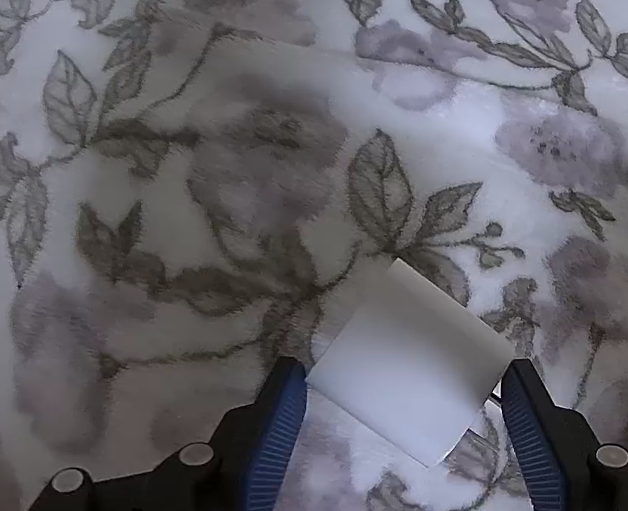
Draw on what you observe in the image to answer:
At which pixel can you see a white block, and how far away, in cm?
(410,366), 11.1 cm

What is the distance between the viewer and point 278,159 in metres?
0.174

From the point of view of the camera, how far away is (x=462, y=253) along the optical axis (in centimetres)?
17.1

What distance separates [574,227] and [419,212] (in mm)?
74

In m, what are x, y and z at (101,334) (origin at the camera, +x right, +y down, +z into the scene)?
(-0.079, 0.028, 0.153)

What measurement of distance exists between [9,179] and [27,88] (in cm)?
4.6

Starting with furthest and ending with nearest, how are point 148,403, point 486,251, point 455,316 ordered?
point 486,251 > point 148,403 > point 455,316

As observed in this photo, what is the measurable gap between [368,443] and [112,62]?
191mm

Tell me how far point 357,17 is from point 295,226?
0.110m

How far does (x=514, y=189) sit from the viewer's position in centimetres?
17.9

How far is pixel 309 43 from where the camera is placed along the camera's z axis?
0.624 feet

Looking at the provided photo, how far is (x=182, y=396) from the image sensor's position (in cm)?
15.0

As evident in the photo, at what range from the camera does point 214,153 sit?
173 mm

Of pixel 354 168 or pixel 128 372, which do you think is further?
pixel 354 168

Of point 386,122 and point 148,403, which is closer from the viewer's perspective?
point 148,403

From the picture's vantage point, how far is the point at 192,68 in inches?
7.14

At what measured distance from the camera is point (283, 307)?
161 mm

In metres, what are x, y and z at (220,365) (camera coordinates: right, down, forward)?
(-0.034, 0.038, 0.154)
